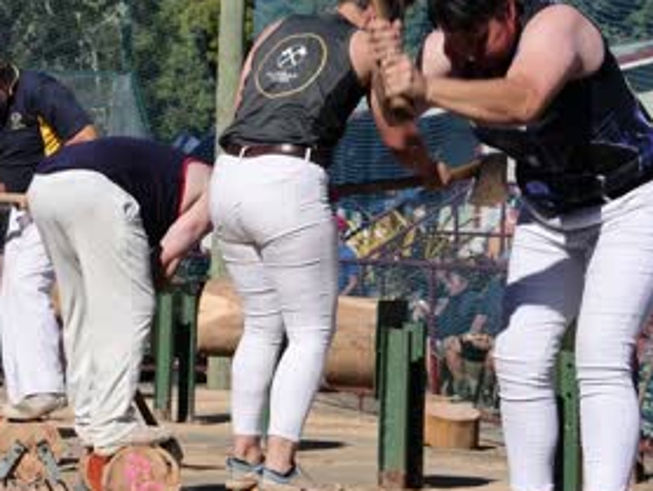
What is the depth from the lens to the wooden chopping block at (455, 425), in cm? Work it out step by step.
Opposite edges: (424, 422), (480, 422)
Physical span parallel to the image plane ~ 28.7 cm
Span in the image = 480 - 424 = 56 px
Focal length ~ 2680 px
Distance = focal length * physical span / span in the image = 2680 * 28.7 / 56 = 1373.5 cm
